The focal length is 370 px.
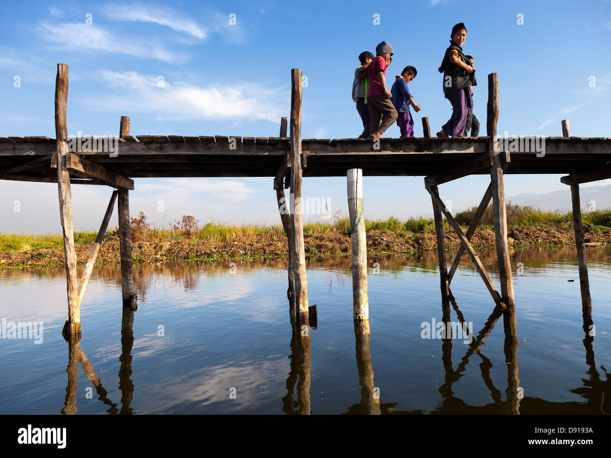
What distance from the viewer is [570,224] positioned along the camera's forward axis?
87.0ft

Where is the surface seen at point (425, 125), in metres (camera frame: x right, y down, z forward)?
(3.06, -2.64, 9.52)

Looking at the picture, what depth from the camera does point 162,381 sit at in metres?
4.90

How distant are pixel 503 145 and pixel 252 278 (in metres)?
9.33

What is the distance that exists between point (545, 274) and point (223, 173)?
11077 mm

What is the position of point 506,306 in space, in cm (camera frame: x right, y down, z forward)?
(394, 153, 732)

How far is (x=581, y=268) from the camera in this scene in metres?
7.99

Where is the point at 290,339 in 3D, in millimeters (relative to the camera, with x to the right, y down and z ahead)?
(-271, 1957, 6578)

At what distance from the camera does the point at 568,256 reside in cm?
1785

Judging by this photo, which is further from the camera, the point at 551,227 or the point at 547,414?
the point at 551,227

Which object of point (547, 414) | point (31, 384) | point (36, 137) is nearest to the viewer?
point (547, 414)

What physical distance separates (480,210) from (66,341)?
859cm

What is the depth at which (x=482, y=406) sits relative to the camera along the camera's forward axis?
3987mm

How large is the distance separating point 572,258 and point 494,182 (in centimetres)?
1240

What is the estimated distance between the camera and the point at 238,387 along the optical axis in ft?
15.0

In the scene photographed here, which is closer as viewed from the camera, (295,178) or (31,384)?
(31,384)

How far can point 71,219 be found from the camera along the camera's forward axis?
7.17 metres

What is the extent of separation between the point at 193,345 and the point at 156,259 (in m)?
15.2

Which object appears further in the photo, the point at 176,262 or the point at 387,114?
the point at 176,262

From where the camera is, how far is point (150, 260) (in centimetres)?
2010

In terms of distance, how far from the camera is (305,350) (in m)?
6.00

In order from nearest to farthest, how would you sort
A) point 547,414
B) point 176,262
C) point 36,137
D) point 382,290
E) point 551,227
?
point 547,414
point 36,137
point 382,290
point 176,262
point 551,227

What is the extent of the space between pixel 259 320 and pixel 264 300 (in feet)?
6.49
